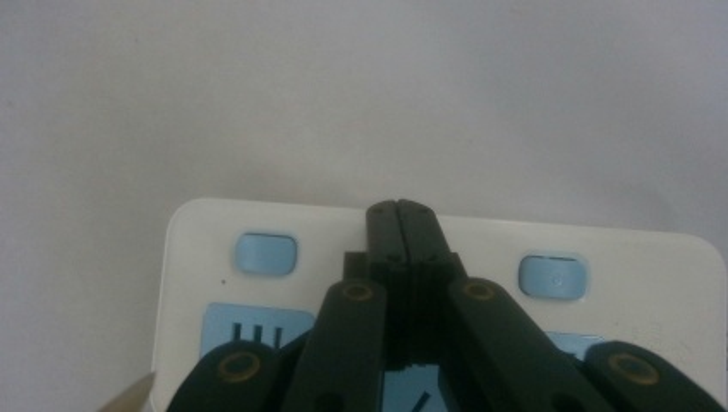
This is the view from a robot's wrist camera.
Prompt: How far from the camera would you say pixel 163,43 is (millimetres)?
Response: About 149 mm from the camera.

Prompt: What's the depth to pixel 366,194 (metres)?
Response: 0.14 m from the camera.

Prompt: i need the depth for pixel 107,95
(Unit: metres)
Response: About 0.15 m.

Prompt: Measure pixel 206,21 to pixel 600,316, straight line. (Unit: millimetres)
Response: Just about 173 mm.

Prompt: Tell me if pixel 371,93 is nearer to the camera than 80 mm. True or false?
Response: false

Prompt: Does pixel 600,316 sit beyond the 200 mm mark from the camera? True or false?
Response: false

